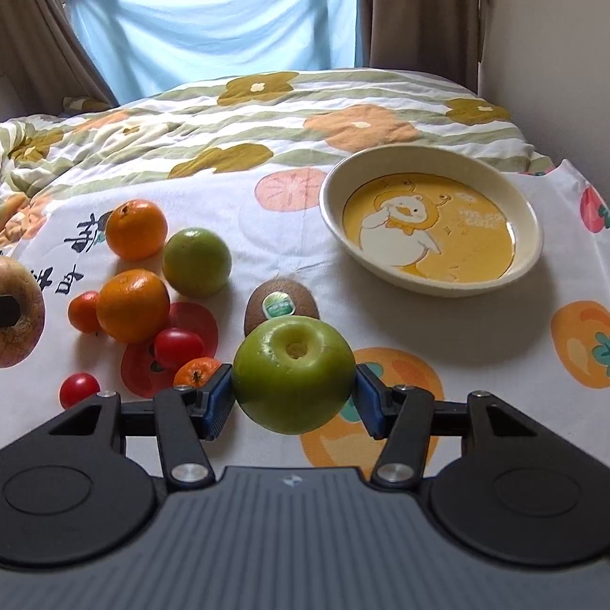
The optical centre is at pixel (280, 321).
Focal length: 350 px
Q1. With the camera at the origin and axes x forward, y left, z up, what are the coordinates of the brown kiwi in mm?
A1. (218, -6, -10)

Q2. Give three numbers, x, y, z, in mm: the position of the green apple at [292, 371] relative to the camera, with axes x forward, y left, z up.
A2. (115, -1, -28)

